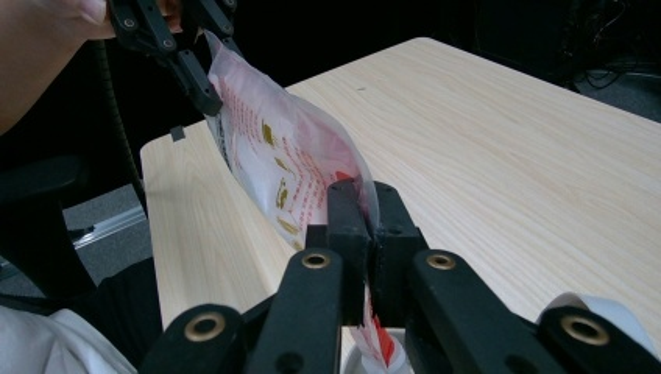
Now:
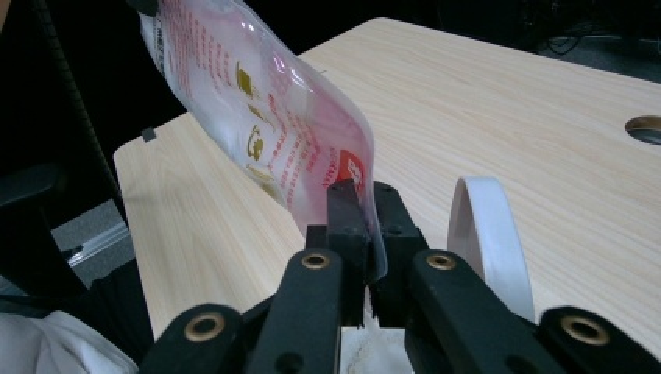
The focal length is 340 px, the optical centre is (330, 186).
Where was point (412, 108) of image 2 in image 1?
[455, 142]
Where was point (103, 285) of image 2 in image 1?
[113, 285]
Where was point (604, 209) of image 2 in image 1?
out of view
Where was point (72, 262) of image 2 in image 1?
[82, 242]
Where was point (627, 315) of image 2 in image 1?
out of view
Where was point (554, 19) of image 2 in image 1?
[595, 51]
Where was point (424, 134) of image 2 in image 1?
[468, 173]
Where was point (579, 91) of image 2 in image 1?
[641, 146]
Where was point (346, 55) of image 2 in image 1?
[387, 74]
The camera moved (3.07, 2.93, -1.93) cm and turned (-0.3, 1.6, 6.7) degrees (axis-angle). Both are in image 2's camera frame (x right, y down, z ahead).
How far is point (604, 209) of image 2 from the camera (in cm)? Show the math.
In image 1: out of view, so can't triangulate
Depth by eye: about 29.6 cm
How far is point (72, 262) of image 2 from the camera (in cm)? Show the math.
In image 1: (82, 242)
Lens distortion: small
Without the rotation = (82, 242) rotated by (0.3, -1.6, -6.7) degrees = (76, 271)
Disparity in y = 271 - 262 = 9 px, too small to triangulate
Depth by eye: about 126.4 cm
